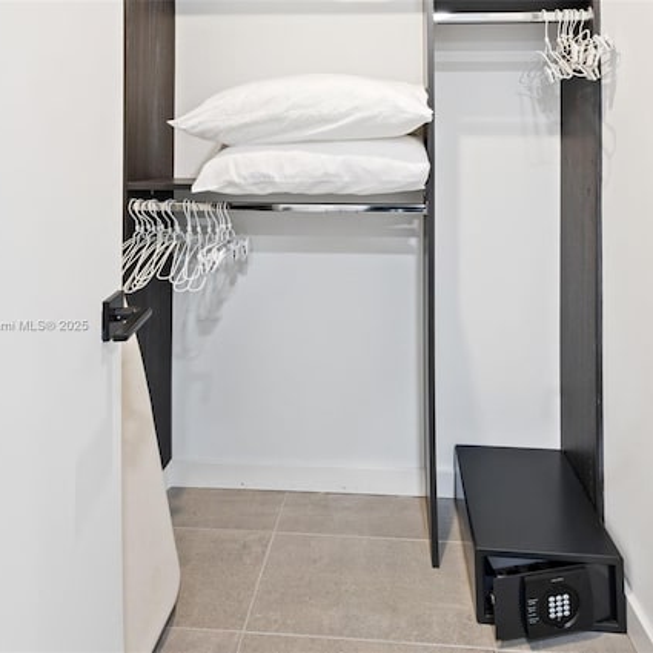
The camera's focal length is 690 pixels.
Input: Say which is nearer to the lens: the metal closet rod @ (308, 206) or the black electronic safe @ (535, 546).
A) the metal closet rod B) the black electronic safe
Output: B) the black electronic safe
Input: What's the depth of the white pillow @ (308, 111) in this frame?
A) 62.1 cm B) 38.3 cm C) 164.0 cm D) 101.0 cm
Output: C) 164.0 cm
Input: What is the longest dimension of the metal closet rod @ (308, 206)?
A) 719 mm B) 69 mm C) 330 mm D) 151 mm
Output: A) 719 mm
